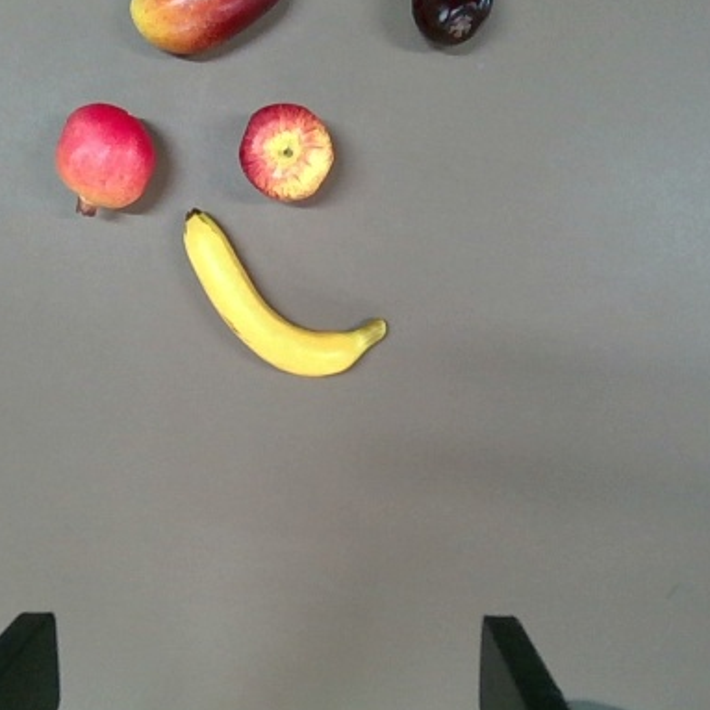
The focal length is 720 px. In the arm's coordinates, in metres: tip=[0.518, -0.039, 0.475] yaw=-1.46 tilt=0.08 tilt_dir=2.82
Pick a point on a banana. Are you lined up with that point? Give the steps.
Banana: pixel (297, 351)
Where the gripper would land: (320, 368)
Offset right in the image ≈ -0.019 m
Offset up in the image ≈ 0.016 m
Image right, in the arm's axes = (cos(yaw), sin(yaw)) = (cos(-1.46), sin(-1.46)) = (0.111, -0.994)
Image up, in the arm's axes = (-sin(yaw), cos(yaw)) = (0.994, 0.111)
Move = offset right · image right + offset up · image up = -0.019 · (0.111, -0.994) + 0.016 · (0.994, 0.111) = (0.014, 0.021) m
Goal = tip + move = (0.518, -0.039) + (0.014, 0.021) = (0.532, -0.018) m
Distance to move = √(0.014² + 0.021²) = 0.025 m
Lined up (within 0.02 m)? 0.025 ≥ 0.02, so no
